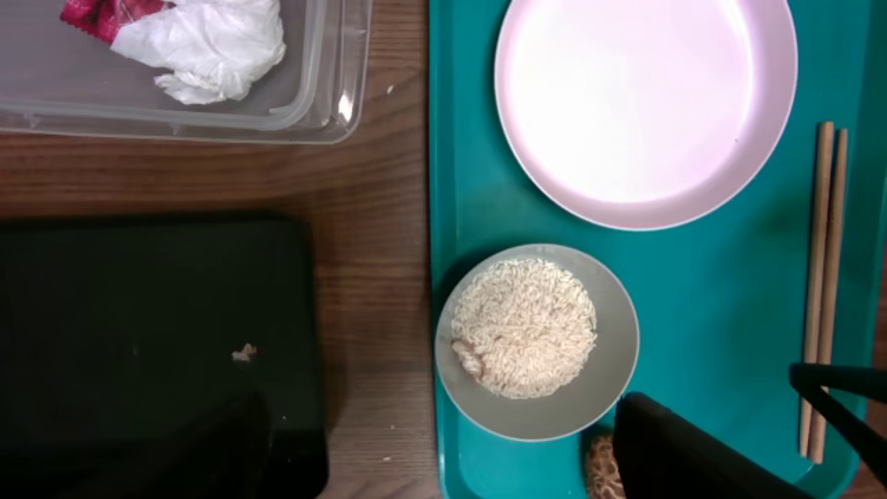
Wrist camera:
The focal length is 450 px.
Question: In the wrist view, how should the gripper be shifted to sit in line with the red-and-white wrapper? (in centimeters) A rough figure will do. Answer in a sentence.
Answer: 13 centimetres left and 7 centimetres up should do it.

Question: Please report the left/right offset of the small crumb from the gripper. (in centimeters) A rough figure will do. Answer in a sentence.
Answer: That's 13 centimetres left.

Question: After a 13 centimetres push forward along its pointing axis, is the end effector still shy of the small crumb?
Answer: yes

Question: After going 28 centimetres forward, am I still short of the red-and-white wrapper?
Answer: no

